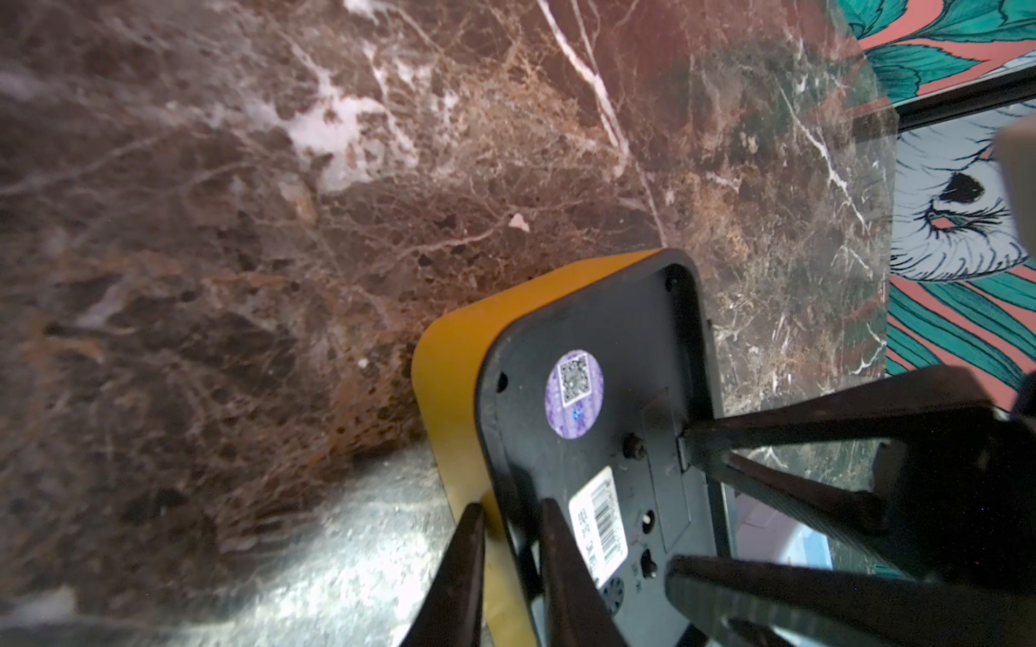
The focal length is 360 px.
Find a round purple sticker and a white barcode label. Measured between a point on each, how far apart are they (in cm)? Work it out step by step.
Round purple sticker: at (573, 398), depth: about 10.1 cm
White barcode label: at (599, 531), depth: about 10.9 cm
Gap in the image plane: about 4.0 cm
Depth gap = 10.9 - 10.1 = 0.8 cm
Total distance = sqrt(gap in the image plane^2 + depth gap^2) = sqrt(4.0^2 + 0.8^2) = 4.1 cm
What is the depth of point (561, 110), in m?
0.145
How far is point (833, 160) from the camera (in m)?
0.348
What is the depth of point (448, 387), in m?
0.088
